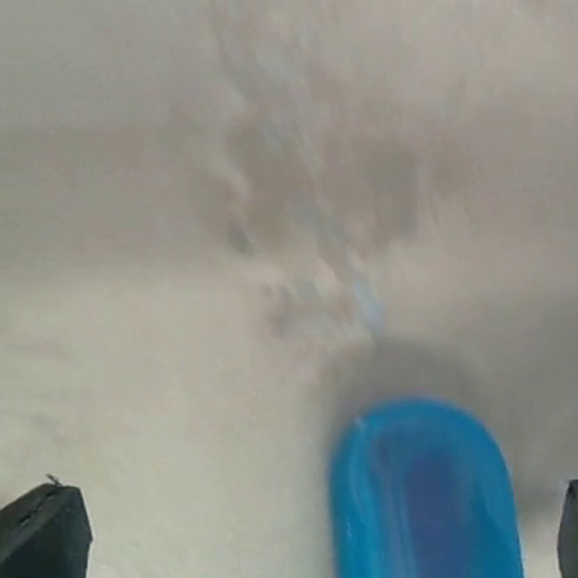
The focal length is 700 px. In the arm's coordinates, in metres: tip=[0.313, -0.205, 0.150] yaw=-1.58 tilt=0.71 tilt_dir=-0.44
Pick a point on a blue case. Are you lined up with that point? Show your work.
Blue case: at (430, 568)
Spot straight below the gripper: (180, 456)
Offset right in the image ≈ 0.074 m
Offset up in the image ≈ -0.034 m
Image right, in the arm's axes = (cos(yaw), sin(yaw)) = (cos(-1.58), sin(-1.58)) = (-0.009, -1.000)
Image up, in the arm's axes = (-sin(yaw), cos(yaw)) = (1.000, -0.009)
Move = offset right * image right + offset up * image up = 0.074 * (-0.009, -1.000) + (-0.034) * (1.000, -0.009) = (-0.035, -0.074) m
New position = tip + move = (0.313, -0.205) + (-0.035, -0.074) = (0.278, -0.279) m
Length of the move = sqrt((-0.035)^2 + (-0.074)^2) = 0.082 m
Lined up (within 0.02 m)? 0.082 >= 0.02, so no
